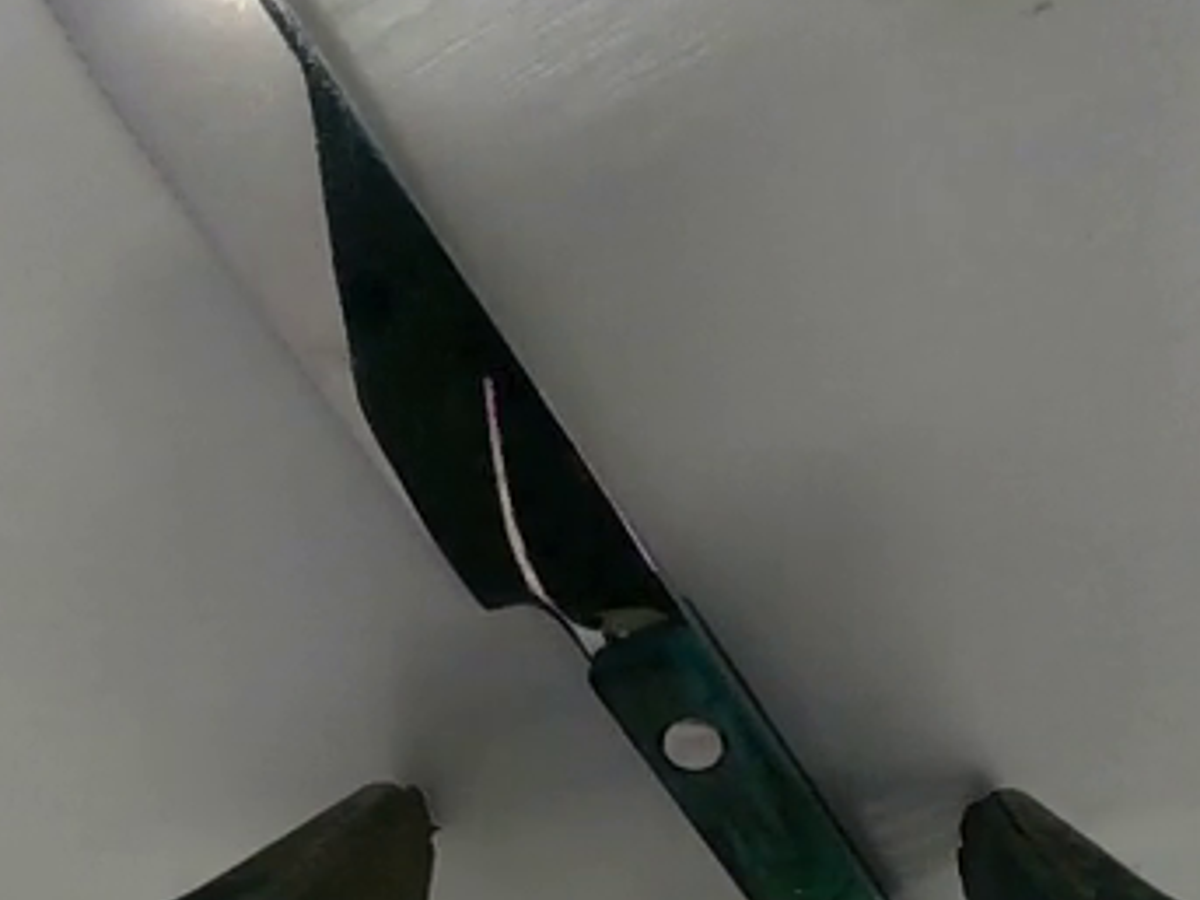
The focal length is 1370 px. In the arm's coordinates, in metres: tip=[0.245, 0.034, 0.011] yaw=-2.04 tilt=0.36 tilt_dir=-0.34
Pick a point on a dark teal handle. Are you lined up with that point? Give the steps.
Dark teal handle: at (739, 782)
Going straight down, the gripper lands at: (690, 792)
Offset right in the picture ≈ 0.006 m
Offset up in the picture ≈ 0.004 m
Picture right, in the arm's axes = (cos(yaw), sin(yaw)) = (cos(-2.04), sin(-2.04)) = (-0.452, -0.892)
Picture up, in the arm's axes = (-sin(yaw), cos(yaw)) = (0.892, -0.452)
Move = offset right × picture right + offset up × picture up = 0.006 × (-0.452, -0.892) + 0.004 × (0.892, -0.452) = (0.001, -0.007) m
Goal = tip + move = (0.245, 0.034) + (0.001, -0.007) = (0.246, 0.027) m
Distance to move = √(0.001² + (-0.007)²) = 0.007 m
Lined up (within 0.02 m)? 0.007 < 0.02, so yes
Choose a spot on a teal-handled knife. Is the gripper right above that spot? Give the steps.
Teal-handled knife: at (187, 26)
Going straight down, the gripper lands at: (690, 792)
Offset right in the picture ≈ -0.038 m
Offset up in the picture ≈ 0.077 m
Picture right, in the arm's axes = (cos(yaw), sin(yaw)) = (cos(-2.04), sin(-2.04)) = (-0.452, -0.892)
Picture up, in the arm's axes = (-sin(yaw), cos(yaw)) = (0.892, -0.452)
Move = offset right × picture right + offset up × picture up = -0.038 × (-0.452, -0.892) + 0.077 × (0.892, -0.452) = (0.086, -0.001) m
Goal = tip + move = (0.245, 0.034) + (0.086, -0.001) = (0.331, 0.033) m
Distance to move = √(0.086² + (-0.001)²) = 0.086 m
Lined up (within 0.02 m)? 0.086 ≥ 0.02, so no
